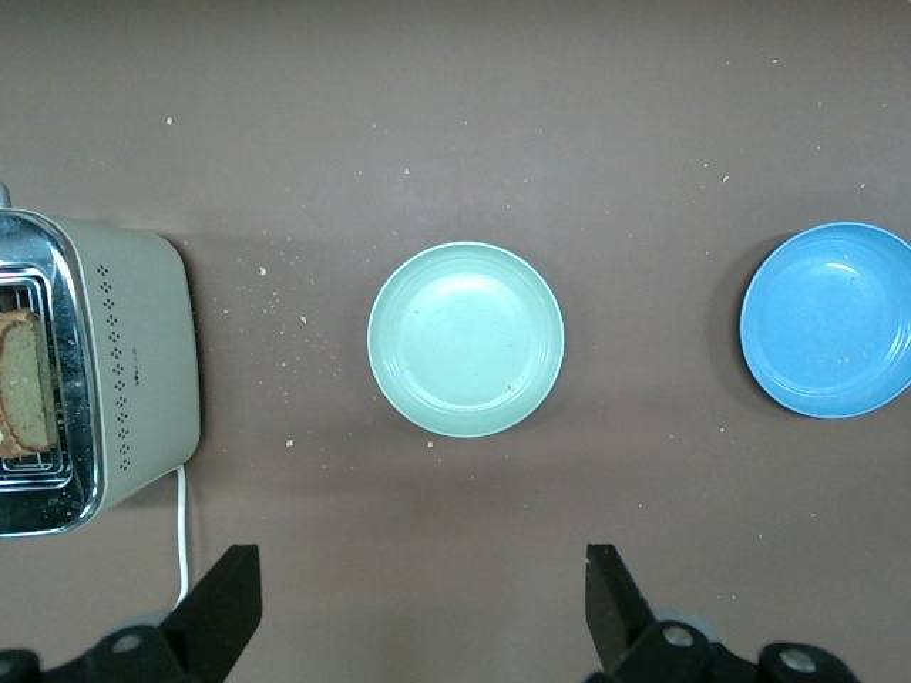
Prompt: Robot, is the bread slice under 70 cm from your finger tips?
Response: Yep

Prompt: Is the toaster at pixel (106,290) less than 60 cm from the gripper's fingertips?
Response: Yep

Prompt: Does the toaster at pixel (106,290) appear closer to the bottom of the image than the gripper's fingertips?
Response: Nope

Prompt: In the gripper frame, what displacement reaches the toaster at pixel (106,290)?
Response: 27.0 cm left, 8.3 cm up and 27.6 cm forward

